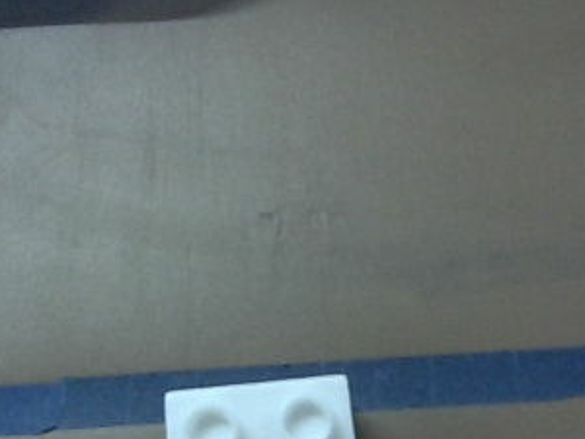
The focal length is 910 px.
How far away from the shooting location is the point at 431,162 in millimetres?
192

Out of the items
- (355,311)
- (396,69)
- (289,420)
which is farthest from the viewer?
(396,69)

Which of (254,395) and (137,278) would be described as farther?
(137,278)

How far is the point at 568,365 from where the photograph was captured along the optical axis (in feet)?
0.572

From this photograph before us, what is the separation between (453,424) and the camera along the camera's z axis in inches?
6.74

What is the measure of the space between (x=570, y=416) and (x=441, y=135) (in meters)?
0.063

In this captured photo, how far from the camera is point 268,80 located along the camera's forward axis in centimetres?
20.1

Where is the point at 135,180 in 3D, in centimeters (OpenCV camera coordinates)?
(-3.4, -0.8, 19.3)

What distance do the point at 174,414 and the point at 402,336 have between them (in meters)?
0.049

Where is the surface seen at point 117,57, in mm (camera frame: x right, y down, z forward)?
(-40, -37, 205)

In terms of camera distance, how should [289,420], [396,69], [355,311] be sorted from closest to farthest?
[289,420]
[355,311]
[396,69]

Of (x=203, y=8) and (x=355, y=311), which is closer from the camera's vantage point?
(x=355, y=311)

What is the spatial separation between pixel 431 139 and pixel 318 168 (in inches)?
0.98

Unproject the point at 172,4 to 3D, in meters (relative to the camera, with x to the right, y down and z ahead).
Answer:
(-0.028, -0.050, 0.210)

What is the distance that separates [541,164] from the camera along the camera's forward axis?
7.50 inches

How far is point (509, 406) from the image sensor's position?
0.172 metres

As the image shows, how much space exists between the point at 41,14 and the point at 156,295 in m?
0.076

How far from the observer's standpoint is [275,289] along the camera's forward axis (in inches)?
7.19

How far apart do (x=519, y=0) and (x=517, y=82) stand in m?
0.022

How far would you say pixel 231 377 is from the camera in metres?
0.176

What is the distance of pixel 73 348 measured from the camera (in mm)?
180

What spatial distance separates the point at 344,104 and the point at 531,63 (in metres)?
0.042

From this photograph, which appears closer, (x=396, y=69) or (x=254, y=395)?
(x=254, y=395)
